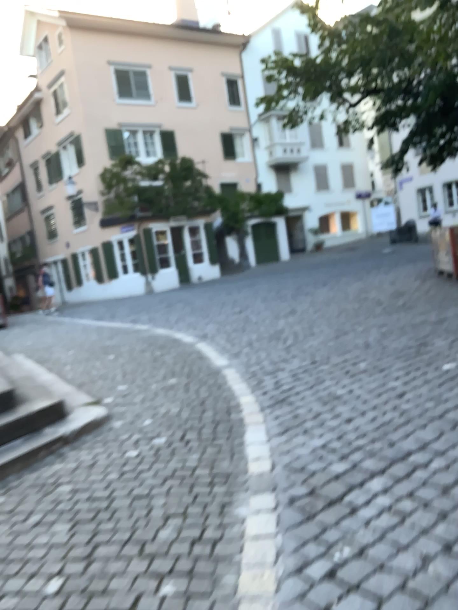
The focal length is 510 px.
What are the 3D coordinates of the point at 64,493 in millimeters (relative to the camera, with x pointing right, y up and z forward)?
(-921, -1099, 2898)

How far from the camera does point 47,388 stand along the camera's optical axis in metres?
4.47

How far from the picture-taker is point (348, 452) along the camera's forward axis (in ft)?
9.80

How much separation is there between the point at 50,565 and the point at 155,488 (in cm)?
72

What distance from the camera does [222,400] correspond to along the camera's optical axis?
4.37 meters

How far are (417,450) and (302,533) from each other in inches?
38.5

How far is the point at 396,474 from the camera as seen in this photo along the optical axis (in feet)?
8.66

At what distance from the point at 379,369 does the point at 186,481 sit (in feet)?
7.71

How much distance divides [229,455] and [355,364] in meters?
2.06

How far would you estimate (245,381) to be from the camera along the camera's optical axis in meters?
4.89

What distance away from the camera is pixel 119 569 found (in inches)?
84.5

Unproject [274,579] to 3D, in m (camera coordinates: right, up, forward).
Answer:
(0.18, -1.08, 1.97)

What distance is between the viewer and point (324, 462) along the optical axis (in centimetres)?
292

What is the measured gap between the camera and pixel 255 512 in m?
2.48

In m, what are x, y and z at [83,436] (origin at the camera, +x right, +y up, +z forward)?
(-1.06, -1.02, 3.79)

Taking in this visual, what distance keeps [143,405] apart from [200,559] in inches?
92.0

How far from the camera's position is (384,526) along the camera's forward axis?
2211mm
